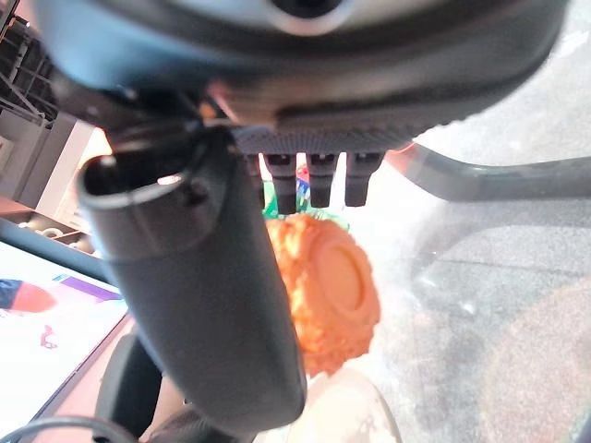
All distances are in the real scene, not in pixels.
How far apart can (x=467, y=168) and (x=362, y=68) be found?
27.9 centimetres

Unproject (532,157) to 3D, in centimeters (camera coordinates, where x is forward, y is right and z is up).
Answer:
(21.5, 18.5, 5.6)

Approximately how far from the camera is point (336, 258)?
0.409ft

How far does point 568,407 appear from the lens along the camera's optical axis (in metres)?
0.13

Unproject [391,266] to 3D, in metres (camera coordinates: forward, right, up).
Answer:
(0.311, 0.109, -0.040)

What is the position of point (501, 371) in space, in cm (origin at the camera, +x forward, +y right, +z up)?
(16.3, 12.3, -8.3)

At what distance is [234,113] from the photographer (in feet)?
0.17

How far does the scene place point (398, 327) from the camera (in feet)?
0.85

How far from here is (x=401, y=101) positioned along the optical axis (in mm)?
51

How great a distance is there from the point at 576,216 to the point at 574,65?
13.5 cm

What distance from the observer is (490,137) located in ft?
0.86

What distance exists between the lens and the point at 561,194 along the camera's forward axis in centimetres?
17.9

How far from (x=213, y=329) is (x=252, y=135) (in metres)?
0.05

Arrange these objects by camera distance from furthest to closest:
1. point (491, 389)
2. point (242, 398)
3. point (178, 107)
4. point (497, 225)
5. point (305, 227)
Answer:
point (497, 225) → point (491, 389) → point (305, 227) → point (242, 398) → point (178, 107)

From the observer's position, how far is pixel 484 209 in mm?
232

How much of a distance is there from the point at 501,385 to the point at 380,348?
0.12 m

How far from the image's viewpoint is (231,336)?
67mm

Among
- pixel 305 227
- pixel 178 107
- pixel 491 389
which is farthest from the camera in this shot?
pixel 491 389

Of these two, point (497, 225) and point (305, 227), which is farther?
point (497, 225)

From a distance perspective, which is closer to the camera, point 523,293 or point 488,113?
point 523,293

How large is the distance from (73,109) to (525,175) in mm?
271

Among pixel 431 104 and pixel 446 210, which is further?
pixel 446 210

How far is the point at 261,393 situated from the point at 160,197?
0.06 meters
